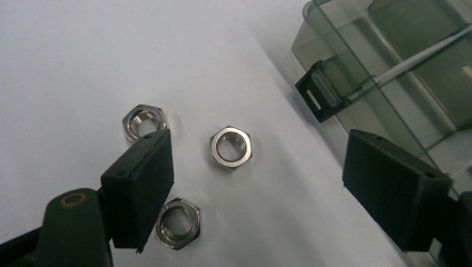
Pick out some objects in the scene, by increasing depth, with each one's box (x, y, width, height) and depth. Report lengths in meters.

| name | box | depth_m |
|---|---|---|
| silver metal hex nut | [156, 198, 44, 52] | 0.110 |
| silver metal hex nut | [122, 105, 46, 37] | 0.122 |
| silver metal hex nut | [210, 126, 43, 44] | 0.126 |
| clear plastic box | [293, 0, 179, 192] | 0.153 |

